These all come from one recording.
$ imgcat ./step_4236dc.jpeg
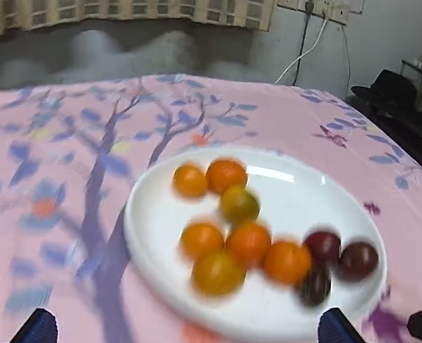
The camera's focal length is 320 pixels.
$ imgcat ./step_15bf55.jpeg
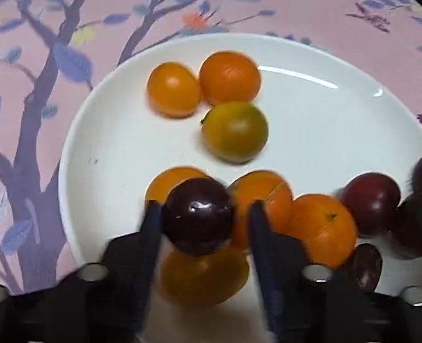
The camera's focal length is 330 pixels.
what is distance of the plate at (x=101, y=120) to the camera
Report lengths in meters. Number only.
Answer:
0.198
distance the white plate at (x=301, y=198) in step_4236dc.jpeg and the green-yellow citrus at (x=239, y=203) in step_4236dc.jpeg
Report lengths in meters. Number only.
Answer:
0.103
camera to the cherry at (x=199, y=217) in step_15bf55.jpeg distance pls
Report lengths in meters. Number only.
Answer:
0.112
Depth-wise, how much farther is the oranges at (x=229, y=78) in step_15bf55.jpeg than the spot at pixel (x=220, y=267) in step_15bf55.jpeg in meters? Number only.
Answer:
0.078
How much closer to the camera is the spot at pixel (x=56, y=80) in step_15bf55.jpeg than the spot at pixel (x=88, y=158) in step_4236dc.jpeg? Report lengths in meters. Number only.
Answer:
0.135
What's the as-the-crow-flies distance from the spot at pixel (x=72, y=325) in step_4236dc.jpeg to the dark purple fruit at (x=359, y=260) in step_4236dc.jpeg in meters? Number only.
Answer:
0.241
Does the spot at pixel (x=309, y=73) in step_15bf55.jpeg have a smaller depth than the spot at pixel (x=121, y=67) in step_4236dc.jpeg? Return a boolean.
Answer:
true
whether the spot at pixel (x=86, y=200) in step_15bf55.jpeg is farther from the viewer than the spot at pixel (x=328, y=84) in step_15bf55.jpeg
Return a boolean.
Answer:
false
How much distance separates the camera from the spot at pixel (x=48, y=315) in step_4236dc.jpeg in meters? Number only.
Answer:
0.093
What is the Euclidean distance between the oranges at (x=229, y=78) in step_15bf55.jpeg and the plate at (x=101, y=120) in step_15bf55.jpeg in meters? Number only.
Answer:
0.090
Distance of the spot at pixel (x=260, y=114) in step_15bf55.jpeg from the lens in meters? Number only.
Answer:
0.203
